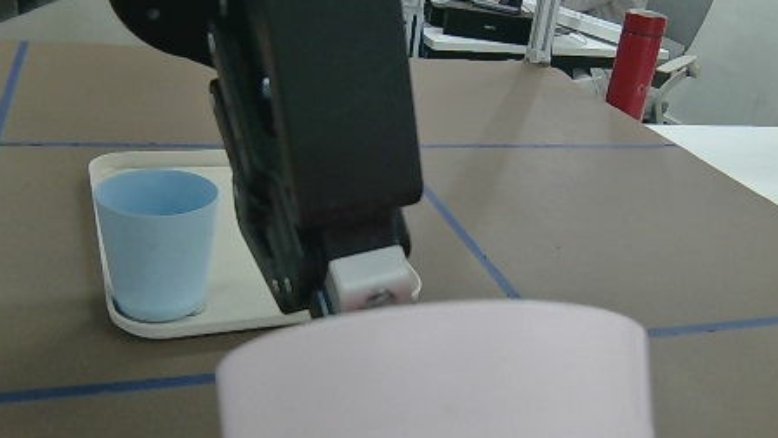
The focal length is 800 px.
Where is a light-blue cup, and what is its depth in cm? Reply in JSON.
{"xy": [150, 263], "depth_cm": 50.1}
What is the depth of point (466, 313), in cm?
13.3
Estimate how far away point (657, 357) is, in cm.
58.2
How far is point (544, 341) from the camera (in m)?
0.137
